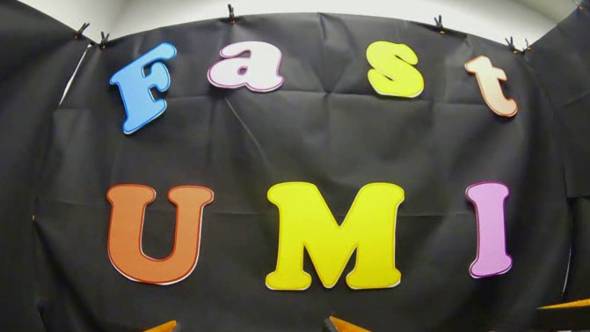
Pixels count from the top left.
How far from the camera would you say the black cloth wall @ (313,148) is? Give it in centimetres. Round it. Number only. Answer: 67
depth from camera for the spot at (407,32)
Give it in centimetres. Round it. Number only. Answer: 82
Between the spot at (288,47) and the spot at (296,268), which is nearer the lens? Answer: spot at (296,268)
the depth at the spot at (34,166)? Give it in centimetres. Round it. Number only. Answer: 55
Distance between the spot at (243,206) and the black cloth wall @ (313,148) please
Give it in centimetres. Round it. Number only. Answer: 23
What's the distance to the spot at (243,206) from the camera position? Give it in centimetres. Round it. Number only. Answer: 62
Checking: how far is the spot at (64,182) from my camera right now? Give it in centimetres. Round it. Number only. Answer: 57
